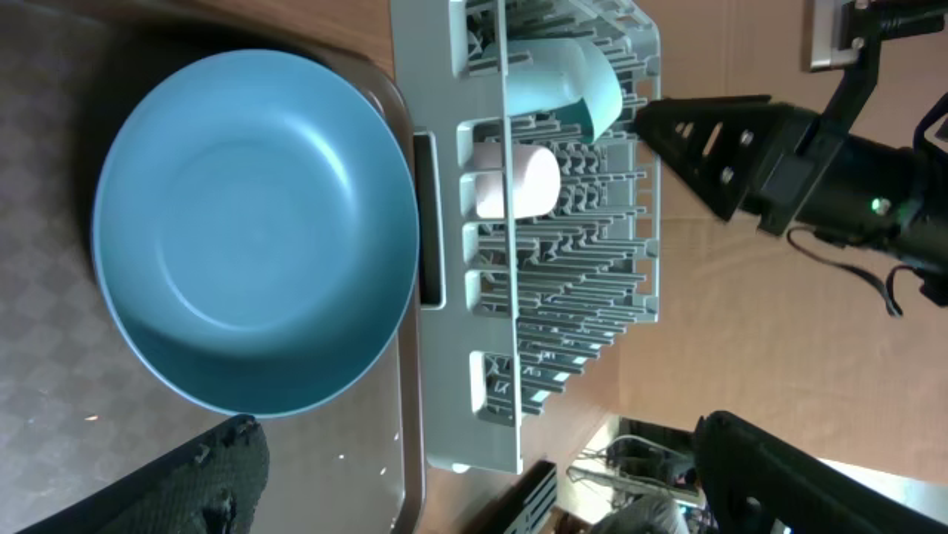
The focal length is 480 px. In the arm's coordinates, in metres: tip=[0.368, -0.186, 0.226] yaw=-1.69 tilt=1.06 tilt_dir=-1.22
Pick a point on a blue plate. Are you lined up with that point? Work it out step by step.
Blue plate: pixel (255, 220)
Spot straight below the gripper: (47, 321)
Offset right in the image ≈ 0.102 m
Offset up in the image ≈ 0.050 m
Image right, in the arm's axes = (cos(yaw), sin(yaw)) = (cos(-1.69), sin(-1.69)) = (-0.119, -0.993)
Image up, in the arm's axes = (-sin(yaw), cos(yaw)) = (0.993, -0.119)
Move = offset right × image right + offset up × image up = 0.102 × (-0.119, -0.993) + 0.050 × (0.993, -0.119) = (0.038, -0.107) m
Target = tip + move = (0.368, -0.186) + (0.038, -0.107) = (0.406, -0.293) m
Length of the move = √(0.038² + (-0.107)²) = 0.114 m
Lined up (within 0.02 m)? 0.114 ≥ 0.02, so no
